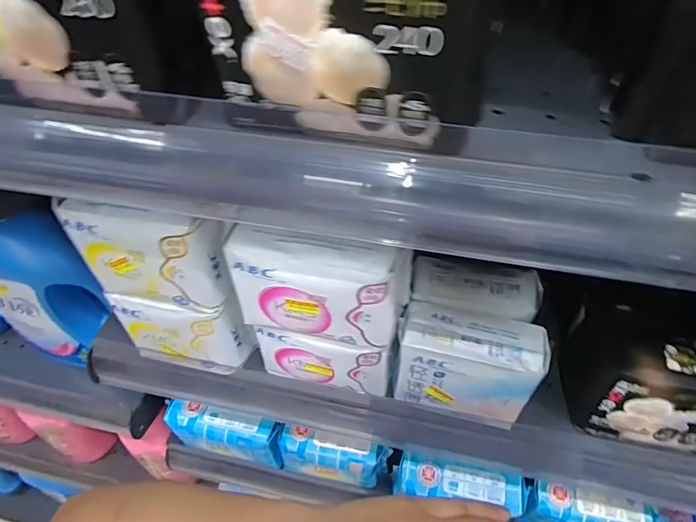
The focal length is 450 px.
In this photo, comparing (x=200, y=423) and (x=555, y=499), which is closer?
(x=555, y=499)

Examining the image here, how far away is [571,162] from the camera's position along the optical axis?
0.19 m

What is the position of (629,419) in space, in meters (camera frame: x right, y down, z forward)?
(0.202, 0.114, 0.320)

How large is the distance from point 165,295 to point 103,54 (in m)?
0.18

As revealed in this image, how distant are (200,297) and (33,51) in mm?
175

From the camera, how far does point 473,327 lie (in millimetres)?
322

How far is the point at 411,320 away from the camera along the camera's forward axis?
1.072 feet

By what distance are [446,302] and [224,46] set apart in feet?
0.77

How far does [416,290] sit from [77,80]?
0.25 metres

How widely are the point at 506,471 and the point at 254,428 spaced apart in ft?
0.90

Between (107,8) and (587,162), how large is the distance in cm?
20.6

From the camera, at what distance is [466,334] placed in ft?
1.04

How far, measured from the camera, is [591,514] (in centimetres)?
43.9

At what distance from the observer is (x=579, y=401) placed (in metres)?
0.34

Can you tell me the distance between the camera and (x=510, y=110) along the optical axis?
222mm

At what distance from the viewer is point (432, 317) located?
1.075 feet

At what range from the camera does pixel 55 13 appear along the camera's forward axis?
179mm

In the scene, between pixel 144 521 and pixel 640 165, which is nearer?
pixel 640 165

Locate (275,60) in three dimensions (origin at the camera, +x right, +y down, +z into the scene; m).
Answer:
(-0.028, -0.077, 0.172)

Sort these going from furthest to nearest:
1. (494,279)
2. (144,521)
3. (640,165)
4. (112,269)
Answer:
(494,279)
(112,269)
(144,521)
(640,165)

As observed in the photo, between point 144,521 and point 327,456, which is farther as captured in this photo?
point 327,456

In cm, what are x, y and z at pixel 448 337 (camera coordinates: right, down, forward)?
(7.1, 5.4, 31.7)

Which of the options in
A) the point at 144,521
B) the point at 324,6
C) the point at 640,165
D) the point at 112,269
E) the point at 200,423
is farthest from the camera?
the point at 200,423
